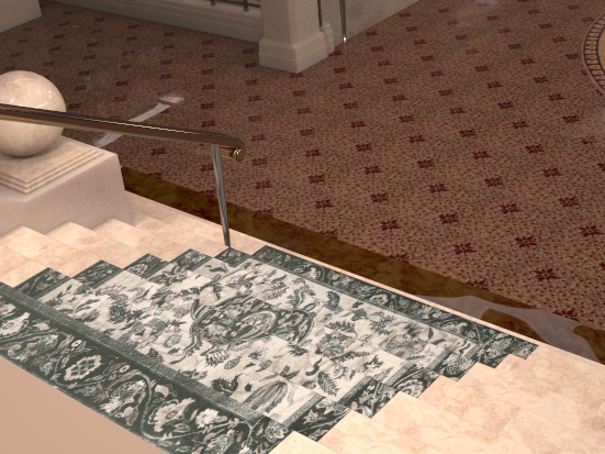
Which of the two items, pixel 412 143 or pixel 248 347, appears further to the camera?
pixel 412 143

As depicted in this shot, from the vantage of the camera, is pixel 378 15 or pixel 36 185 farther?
pixel 378 15

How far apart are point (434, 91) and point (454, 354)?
4.04 m

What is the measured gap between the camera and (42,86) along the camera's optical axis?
5392mm

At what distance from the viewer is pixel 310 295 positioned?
512 centimetres

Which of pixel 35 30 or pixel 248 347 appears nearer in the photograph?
pixel 248 347

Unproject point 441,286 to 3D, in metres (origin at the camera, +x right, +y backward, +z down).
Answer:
(0.80, -5.63, 0.34)

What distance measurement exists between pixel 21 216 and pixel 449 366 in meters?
2.45

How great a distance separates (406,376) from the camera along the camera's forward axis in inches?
160

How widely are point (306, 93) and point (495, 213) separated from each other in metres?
2.50

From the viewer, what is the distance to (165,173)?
7.17 metres

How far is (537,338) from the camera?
515 centimetres

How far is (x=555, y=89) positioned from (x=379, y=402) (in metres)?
4.78

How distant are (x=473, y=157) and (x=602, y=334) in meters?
2.14

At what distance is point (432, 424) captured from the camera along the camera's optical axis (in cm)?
363

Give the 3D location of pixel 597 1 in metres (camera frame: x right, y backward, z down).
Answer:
(2.82, -9.52, -2.15)

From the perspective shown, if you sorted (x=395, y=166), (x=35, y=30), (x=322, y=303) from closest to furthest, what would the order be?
(x=322, y=303)
(x=395, y=166)
(x=35, y=30)

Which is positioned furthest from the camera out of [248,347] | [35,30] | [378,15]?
[378,15]

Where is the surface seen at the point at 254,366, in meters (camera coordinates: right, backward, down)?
(-0.19, -3.80, 0.55)

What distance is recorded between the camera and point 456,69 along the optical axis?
838cm

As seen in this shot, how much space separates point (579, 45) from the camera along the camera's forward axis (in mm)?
8606

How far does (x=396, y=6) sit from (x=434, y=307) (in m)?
8.91

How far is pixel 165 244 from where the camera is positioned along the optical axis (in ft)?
17.7
